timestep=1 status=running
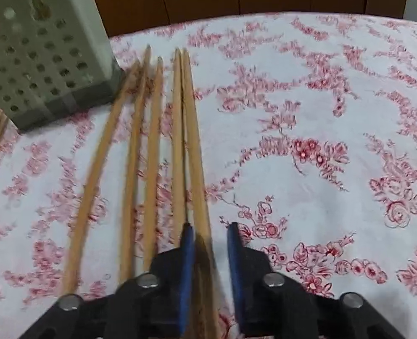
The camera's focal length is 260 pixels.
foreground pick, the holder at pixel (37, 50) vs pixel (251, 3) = holder at pixel (37, 50)
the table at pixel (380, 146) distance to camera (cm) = 15.1
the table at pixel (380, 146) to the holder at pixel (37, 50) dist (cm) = 26.8
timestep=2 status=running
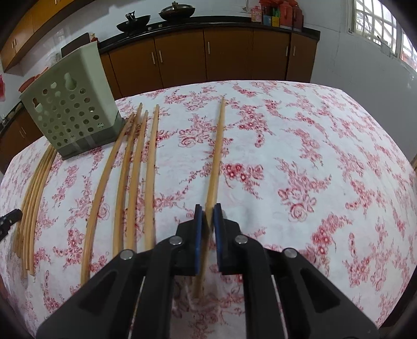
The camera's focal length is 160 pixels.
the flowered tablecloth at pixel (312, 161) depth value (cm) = 15.5
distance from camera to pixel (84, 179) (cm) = 15.6
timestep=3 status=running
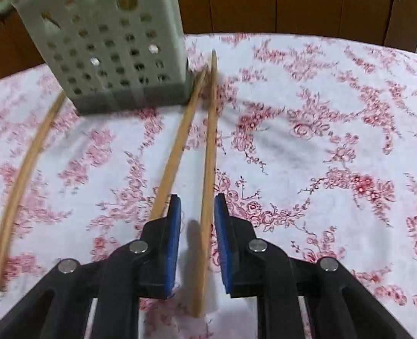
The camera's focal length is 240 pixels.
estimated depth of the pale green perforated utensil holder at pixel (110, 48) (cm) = 15.5
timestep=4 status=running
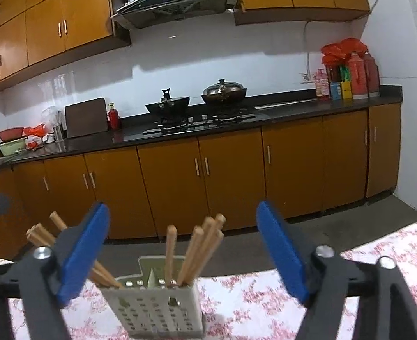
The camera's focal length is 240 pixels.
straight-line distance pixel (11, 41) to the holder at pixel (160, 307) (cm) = 224.1
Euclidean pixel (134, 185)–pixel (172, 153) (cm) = 33.0
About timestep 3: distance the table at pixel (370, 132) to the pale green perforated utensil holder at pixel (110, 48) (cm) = 23.1
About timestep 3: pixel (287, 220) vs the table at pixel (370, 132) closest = pixel (287, 220)
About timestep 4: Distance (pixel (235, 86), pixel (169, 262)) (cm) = 142.2
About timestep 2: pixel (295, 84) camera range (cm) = 30.7
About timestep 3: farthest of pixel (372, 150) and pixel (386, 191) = pixel (372, 150)
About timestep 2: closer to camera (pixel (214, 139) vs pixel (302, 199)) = pixel (302, 199)
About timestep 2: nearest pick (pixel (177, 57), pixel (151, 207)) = pixel (151, 207)
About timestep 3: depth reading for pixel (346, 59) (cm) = 23.4
